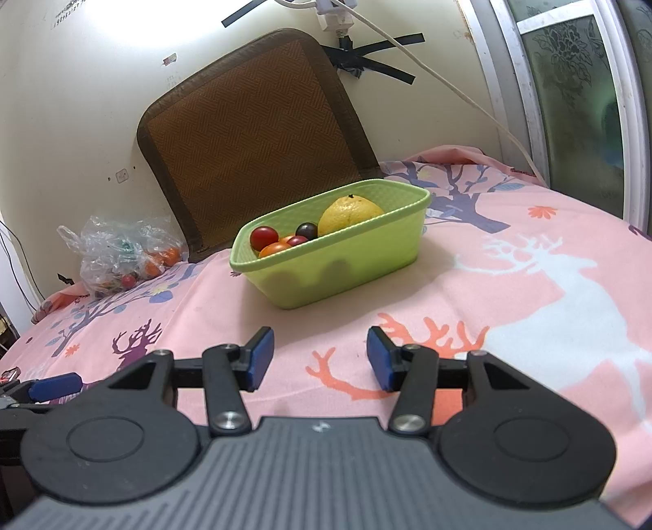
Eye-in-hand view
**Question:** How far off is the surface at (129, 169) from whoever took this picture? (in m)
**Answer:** 0.518 m

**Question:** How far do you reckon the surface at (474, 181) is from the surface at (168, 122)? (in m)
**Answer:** 0.538 m

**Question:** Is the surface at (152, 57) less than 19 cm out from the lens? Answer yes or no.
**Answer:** no

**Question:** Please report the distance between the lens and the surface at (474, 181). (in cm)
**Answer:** 41.9 cm

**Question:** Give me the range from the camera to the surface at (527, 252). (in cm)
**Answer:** 19.5 cm

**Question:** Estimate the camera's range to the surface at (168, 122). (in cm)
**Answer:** 46.9 cm

